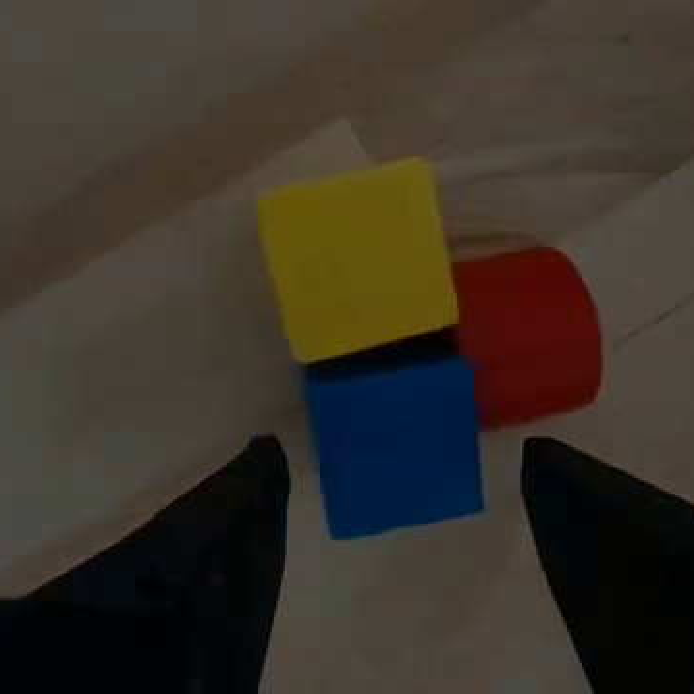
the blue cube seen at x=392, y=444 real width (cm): 2.9
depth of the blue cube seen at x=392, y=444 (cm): 11.2
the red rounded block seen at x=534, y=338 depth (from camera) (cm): 12.2
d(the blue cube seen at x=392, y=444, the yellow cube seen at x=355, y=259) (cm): 3.4
